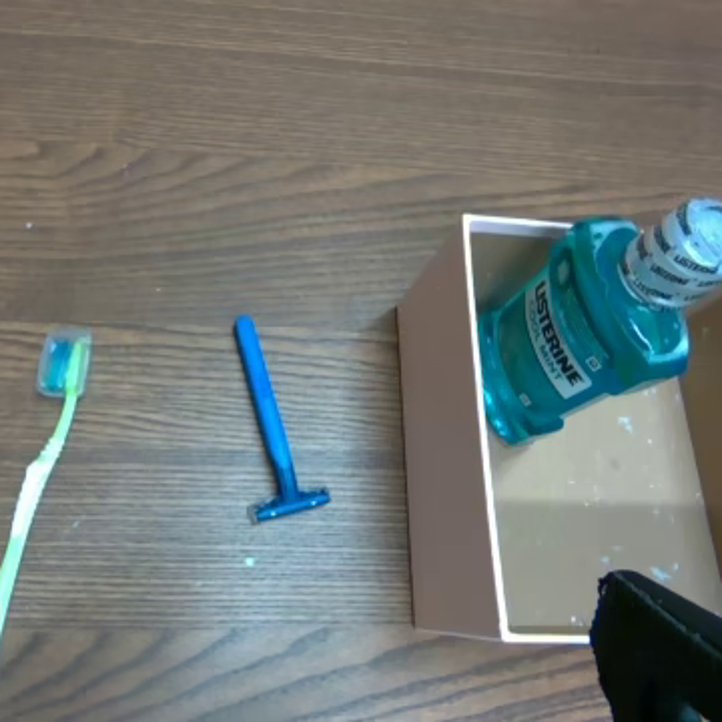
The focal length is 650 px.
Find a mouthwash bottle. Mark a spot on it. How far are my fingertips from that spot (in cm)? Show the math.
Where the fingertips would meet: pixel (274, 593), depth ~ 9.5 cm
Mouthwash bottle: pixel (584, 339), depth ~ 26.6 cm
Forward = object depth - fingertip depth = 26.6 - 9.5 = 17.1 cm
Right of the fingertips ~ 12.5 cm
Down from the fingertips ~ -4.3 cm
Distance = sqrt(forward**2 + right**2 + down**2) = sqrt(17.1**2 + 12.5**2 + (-4.3)**2) = 21.6 cm
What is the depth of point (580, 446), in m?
0.38
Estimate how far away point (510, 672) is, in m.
0.33
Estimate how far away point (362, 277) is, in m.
0.40
